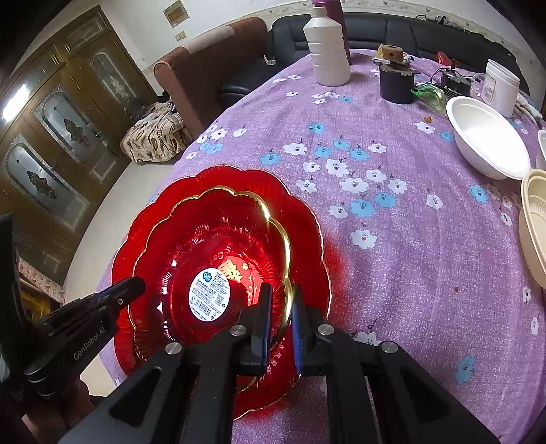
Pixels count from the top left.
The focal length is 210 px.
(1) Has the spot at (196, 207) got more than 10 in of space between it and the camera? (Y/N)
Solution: N.
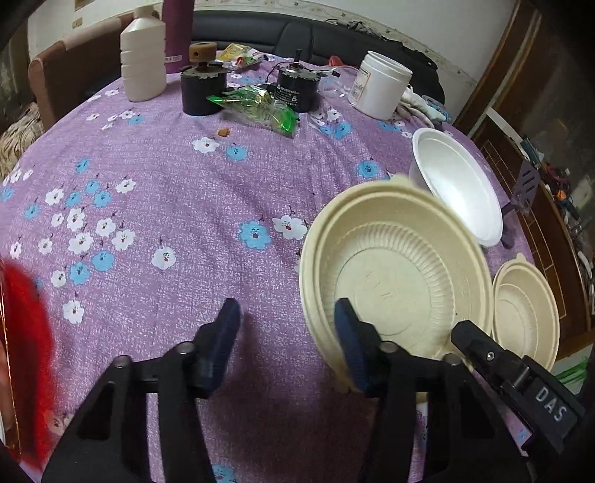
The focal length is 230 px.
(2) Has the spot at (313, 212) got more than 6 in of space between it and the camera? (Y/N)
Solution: Y.
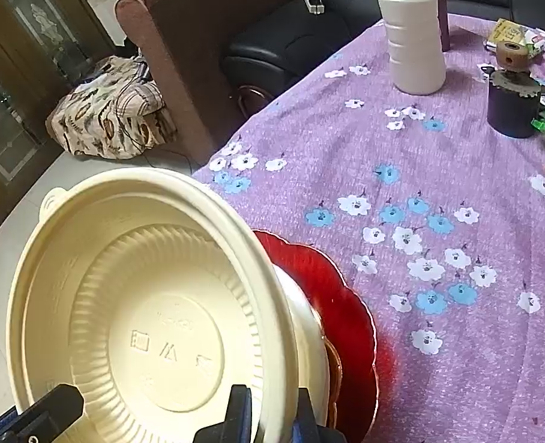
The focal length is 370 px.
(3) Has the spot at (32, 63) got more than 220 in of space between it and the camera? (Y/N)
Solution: N.
